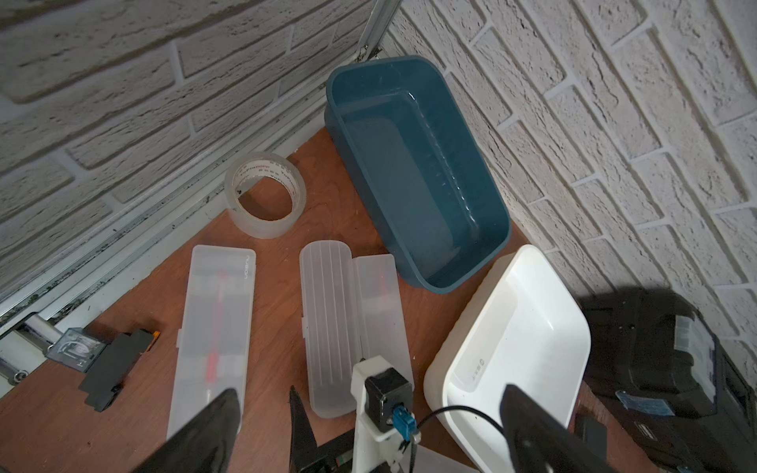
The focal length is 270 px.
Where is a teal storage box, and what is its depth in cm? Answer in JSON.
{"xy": [410, 172], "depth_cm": 50.0}
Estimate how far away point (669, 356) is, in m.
0.467
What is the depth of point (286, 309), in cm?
36.3
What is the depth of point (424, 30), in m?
0.495
